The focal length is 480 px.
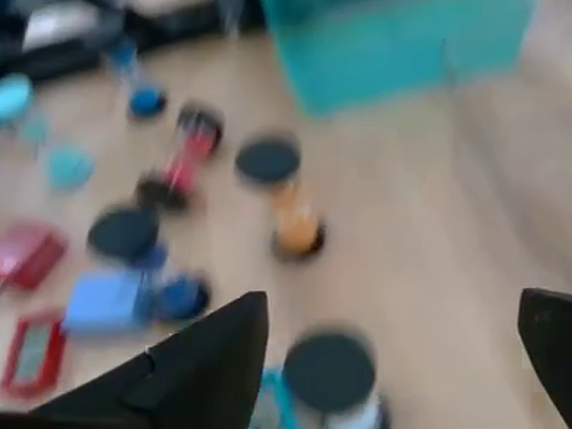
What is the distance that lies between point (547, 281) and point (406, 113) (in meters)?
0.220

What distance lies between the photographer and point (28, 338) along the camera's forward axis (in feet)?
1.304

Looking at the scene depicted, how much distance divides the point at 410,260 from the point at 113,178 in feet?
1.033

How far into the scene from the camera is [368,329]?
0.343m

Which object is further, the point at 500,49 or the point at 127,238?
the point at 500,49

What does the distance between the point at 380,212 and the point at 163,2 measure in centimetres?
50.3

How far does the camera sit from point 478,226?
37.3 cm

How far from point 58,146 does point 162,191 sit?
0.202m

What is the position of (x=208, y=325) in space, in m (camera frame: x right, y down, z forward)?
(-0.014, 0.020, 0.088)

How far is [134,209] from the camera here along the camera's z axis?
1.096 ft

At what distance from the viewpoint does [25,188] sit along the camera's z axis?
536 mm

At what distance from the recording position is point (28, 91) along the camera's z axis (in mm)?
461

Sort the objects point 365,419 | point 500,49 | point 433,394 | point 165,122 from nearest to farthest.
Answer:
point 365,419
point 433,394
point 500,49
point 165,122

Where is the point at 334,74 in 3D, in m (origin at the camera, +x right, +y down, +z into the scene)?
(0.048, -0.134, 0.460)

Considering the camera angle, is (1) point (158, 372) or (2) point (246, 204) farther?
(2) point (246, 204)

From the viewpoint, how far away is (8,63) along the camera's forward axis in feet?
2.174

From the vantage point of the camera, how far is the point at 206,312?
387 mm

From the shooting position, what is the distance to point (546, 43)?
0.490m

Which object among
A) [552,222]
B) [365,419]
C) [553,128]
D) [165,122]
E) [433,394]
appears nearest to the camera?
[365,419]

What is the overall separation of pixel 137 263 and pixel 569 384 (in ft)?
0.924

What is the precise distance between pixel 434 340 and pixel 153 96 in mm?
411

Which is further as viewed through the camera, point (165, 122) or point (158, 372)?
point (165, 122)

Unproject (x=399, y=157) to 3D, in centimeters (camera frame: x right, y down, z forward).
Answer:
(10.6, -5.3, 43.9)
